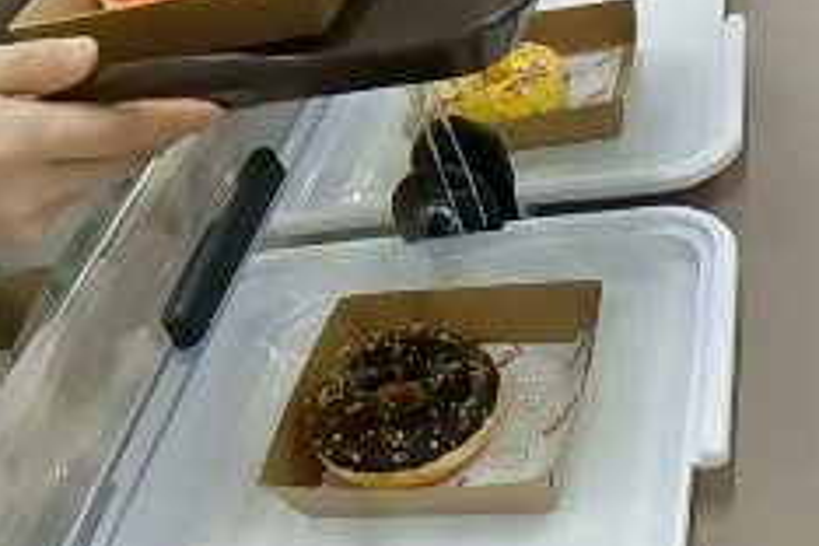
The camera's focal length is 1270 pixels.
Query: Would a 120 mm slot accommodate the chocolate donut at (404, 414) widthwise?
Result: Yes
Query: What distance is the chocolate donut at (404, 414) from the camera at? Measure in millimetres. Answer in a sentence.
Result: Seen from the camera, the chocolate donut at (404, 414) lies at a depth of 572 mm.
